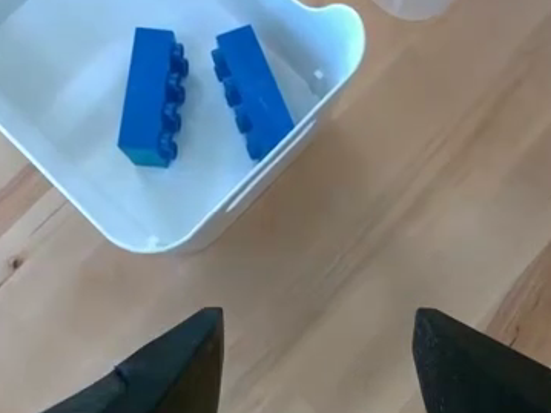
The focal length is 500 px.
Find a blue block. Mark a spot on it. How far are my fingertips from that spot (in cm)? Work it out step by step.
Where the fingertips would meet: at (327, 334), depth ≈ 11.0 cm
Blue block: at (252, 91), depth ≈ 25.0 cm
Forward = object depth − fingertip depth = 25.0 − 11.0 = 14.0 cm
Right of the fingertips ≈ -2.5 cm
Down from the fingertips ≈ -9.8 cm
Straight-line distance = √(forward² + right² + down²) = √(14.0² + (-2.5)² + (-9.8)²) = 17.3 cm
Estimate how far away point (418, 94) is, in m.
0.286
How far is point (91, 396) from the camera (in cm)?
6.7
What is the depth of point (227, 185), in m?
0.276
